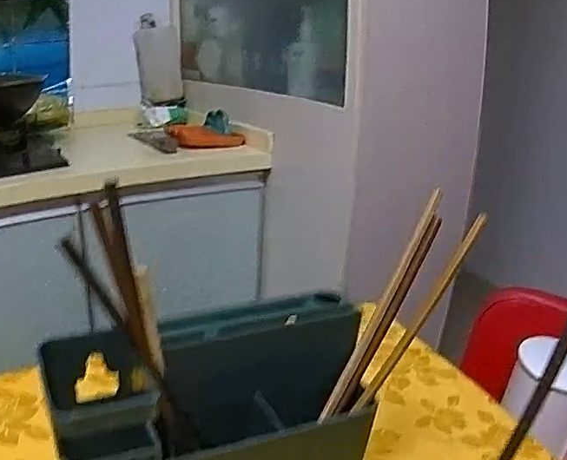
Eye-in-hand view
the spot at x=330, y=404 distance from viewpoint (cm)	35.8
further back: the spot at x=557, y=120 or the spot at x=438, y=3	spot at x=557, y=120
the spot at x=154, y=37 camera distance (cm)	135.5
distant one of the spot at x=417, y=213, the spot at x=268, y=331	spot at x=417, y=213
the spot at x=116, y=351 range from camera (cm)	31.6
